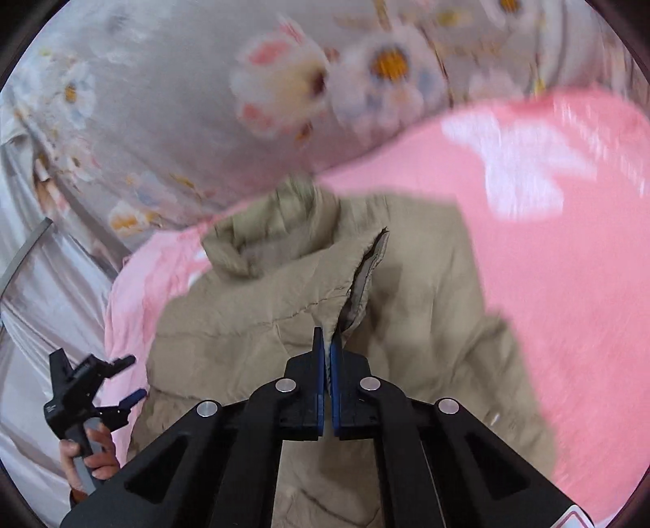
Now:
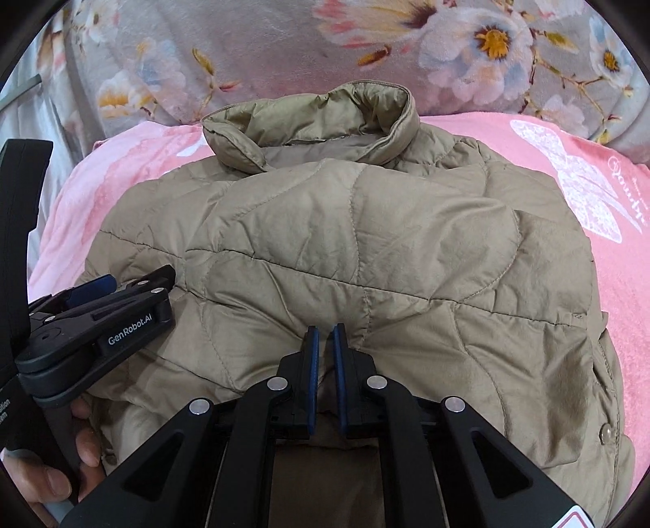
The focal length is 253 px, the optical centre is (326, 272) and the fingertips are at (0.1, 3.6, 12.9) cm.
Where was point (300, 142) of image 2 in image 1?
[272, 235]
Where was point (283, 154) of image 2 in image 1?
[264, 250]
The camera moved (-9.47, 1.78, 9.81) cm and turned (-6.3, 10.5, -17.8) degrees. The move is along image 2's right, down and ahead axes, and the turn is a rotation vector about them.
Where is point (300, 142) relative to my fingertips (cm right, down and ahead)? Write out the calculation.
Same point in image 1: (272, 235)
Lens distortion: significant, but it mostly cancels in the depth
Corrected for the turn = (272, 235) rotated by (6.3, -10.5, 17.8) degrees = (239, 180)
Shift in x = 239 - 300 = -61 px
Pixels from centre = 239 - 326 = -87 px
Depth = (focal length · move right - pixels from centre · move ahead) / shift = (253 · (-9.47) - (-87) · 9.81) / (-61) = (-2395.91 - (-853.47)) / (-61) = -1542.44 / (-61) = 25.3 cm
Right of the camera ≈ -2.9 cm
Down from the camera ≈ -14.3 cm
From the fingertips = (right, down, depth) - fingertips = (-2.9, -14.3, 25.3) - (0.1, 3.6, 12.9) = (-3.0, -17.9, 12.4) cm
If I closed now, would that point be between the fingertips? no
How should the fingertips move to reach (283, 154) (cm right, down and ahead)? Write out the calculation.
Same point in image 1: (264, 250)
Lens distortion: small
Corrected for the turn = (264, 250) rotated by (6.3, -10.5, 17.8) degrees = (226, 193)
Shift in x = 226 - 283 = -57 px
Pixels from centre = 226 - 326 = -100 px
Depth = (focal length · move right - pixels from centre · move ahead) / shift = (253 · (-9.47) - (-100) · 9.81) / (-57) = (-2395.91 - (-981)) / (-57) = -1414.91 / (-57) = 24.8 cm
Right of the camera ≈ -4.6 cm
Down from the camera ≈ -12.6 cm
From the fingertips = (right, down, depth) - fingertips = (-4.6, -12.6, 24.8) - (0.1, 3.6, 12.9) = (-4.7, -16.2, 11.9) cm
If I closed now, would that point be between the fingertips? no
